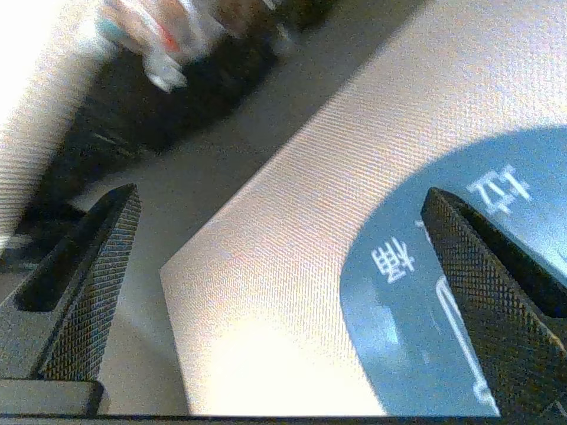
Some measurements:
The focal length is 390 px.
Depth estimate for the point at column 251, row 112, please. In cm, please. Leave out the unit.
=> 46.9
depth from camera for the round dark-blue icon @ column 411, row 307
In cm, please. Leave out the unit.
=> 13.6
Work out how far the point at column 112, row 25 is from the camera's viewpoint. In cm, please. Leave out the unit.
=> 27.5
distance the point at column 5, row 332 and the round dark-blue icon @ column 411, row 307
In cm, please. Leave out the unit.
=> 11.9
For this image, determine the depth of the point at column 5, row 332. In cm, please. Leave out the unit.
=> 6.3
From the point at column 411, row 280, how far is the point at column 251, row 112, in cm? Leave out the unit.
=> 37.2
Estimate depth: the point at column 411, row 280. In cm, please. Leave out the unit.
=> 13.7
What's the depth of the point at column 98, row 164 in this frame, in cm? Leave out the unit.
=> 25.3
